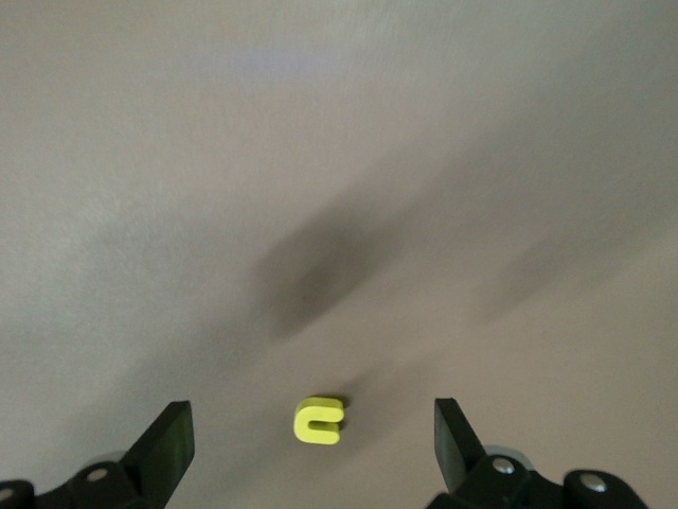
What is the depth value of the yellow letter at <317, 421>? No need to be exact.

Roughly 21 cm

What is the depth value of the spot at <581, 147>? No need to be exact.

Roughly 18 cm

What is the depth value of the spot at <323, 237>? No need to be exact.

Roughly 19 cm

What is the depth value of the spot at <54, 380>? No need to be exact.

Roughly 20 cm

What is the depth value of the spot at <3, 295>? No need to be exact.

Roughly 19 cm

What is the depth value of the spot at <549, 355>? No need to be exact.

Roughly 21 cm

